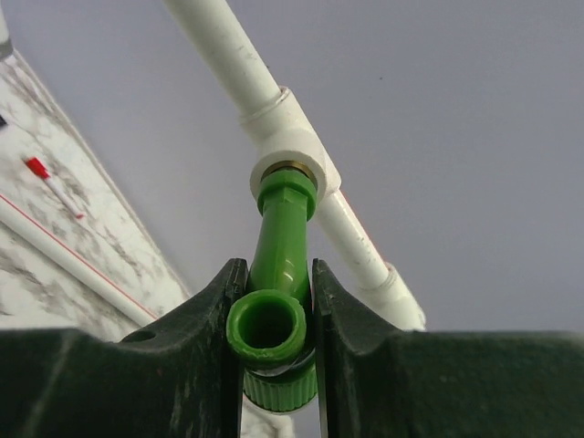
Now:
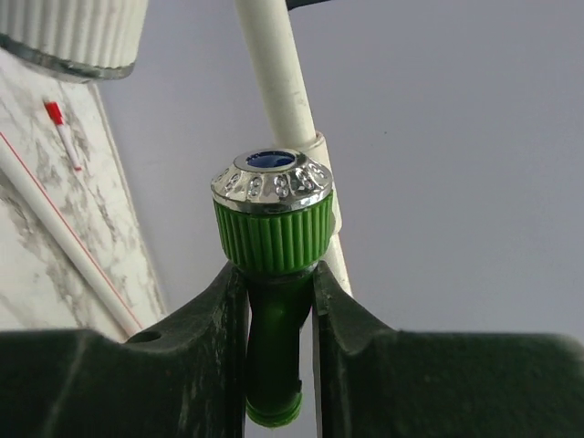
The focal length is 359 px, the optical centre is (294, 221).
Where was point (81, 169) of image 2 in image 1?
[83, 215]
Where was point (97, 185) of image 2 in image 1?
[104, 226]
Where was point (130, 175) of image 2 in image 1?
[135, 205]
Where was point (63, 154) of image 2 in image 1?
[60, 206]
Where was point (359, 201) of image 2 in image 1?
[374, 160]
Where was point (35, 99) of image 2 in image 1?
[13, 161]
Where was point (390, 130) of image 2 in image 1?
[384, 73]
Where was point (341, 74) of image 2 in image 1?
[314, 30]
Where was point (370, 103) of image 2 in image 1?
[355, 51]
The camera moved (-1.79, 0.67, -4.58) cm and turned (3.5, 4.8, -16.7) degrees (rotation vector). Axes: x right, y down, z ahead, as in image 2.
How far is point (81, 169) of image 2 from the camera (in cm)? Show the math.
Match in image 1: (83, 215)
Lens distortion: small
Without the rotation = (83, 215) rotated by (-3.5, -4.8, 16.7) degrees = (50, 169)
Parallax in x = 50 − 81 = -31 px
Pixels from centre = 50 − 294 = -244 px
Depth = (focal length × move right − pixels from centre × move ahead) ÷ parallax = (359 × (-1.79) − (-244) × (-4.58)) ÷ (-31) = (-642.61 − 1117.52) ÷ (-31) = -1760.13 ÷ (-31) = 56.8 cm
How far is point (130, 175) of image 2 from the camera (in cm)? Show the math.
Match in image 1: (135, 205)
Lens distortion: small
Without the rotation = (135, 205) rotated by (-3.5, -4.8, 16.7) degrees = (108, 175)
Parallax in x = 108 − 130 = -22 px
Pixels from centre = 108 − 294 = -186 px
Depth = (focal length × move right − pixels from centre × move ahead) ÷ parallax = (359 × (-1.79) − (-186) × (-4.58)) ÷ (-22) = (-642.61 − 851.88) ÷ (-22) = -1494.49 ÷ (-22) = 67.9 cm
